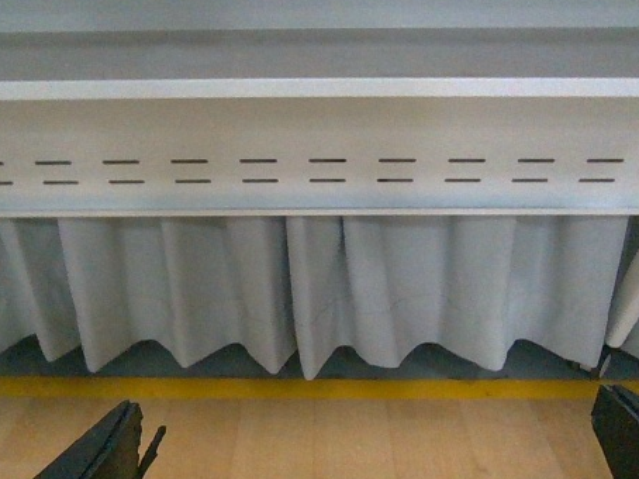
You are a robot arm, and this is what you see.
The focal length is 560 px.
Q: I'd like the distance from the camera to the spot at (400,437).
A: 33.7 in.
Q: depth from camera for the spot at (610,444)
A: 3.7 in.
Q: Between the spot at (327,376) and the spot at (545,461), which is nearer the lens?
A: The spot at (545,461).
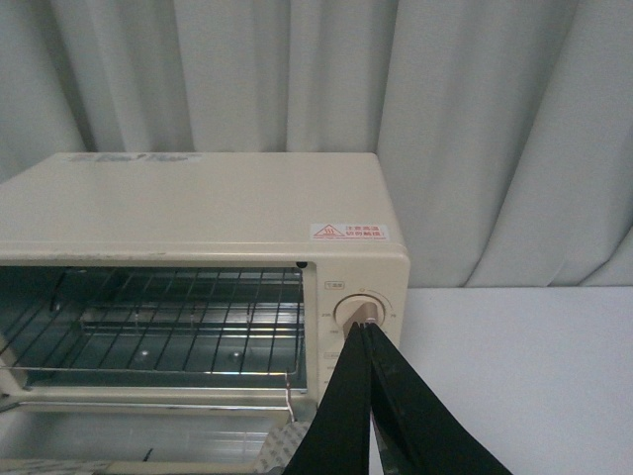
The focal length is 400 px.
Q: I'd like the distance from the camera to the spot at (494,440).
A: 14.5 in.
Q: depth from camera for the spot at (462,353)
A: 18.0 in.
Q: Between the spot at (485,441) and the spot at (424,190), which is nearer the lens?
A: The spot at (485,441).
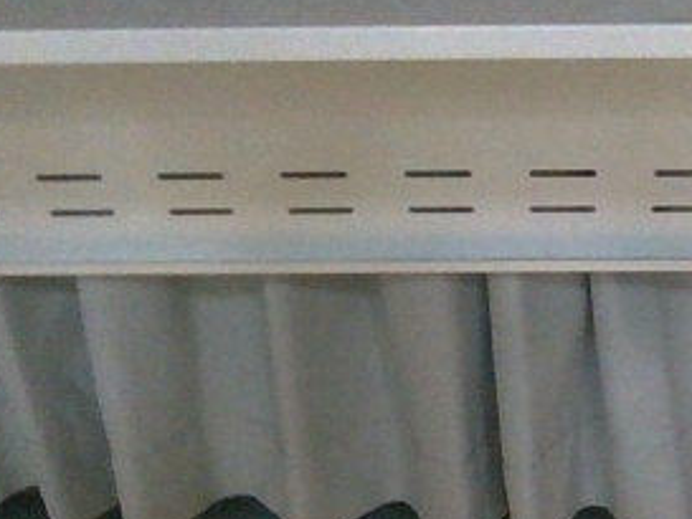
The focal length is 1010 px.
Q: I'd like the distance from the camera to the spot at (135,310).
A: 35.2 in.
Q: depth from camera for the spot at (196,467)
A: 39.0 in.
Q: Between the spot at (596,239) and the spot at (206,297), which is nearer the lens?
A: The spot at (596,239).
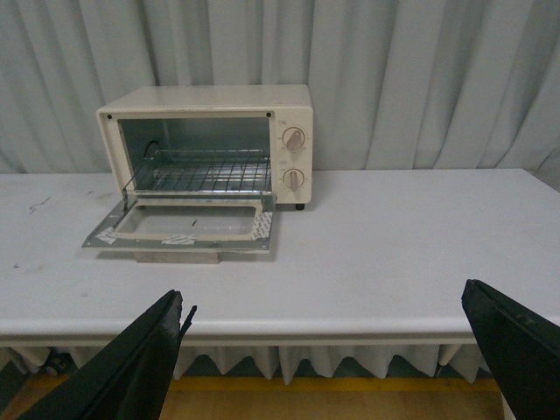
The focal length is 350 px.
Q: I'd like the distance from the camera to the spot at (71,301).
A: 18.5 in.
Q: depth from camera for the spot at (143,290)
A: 19.2 in.
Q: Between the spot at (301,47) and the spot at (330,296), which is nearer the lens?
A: The spot at (330,296).
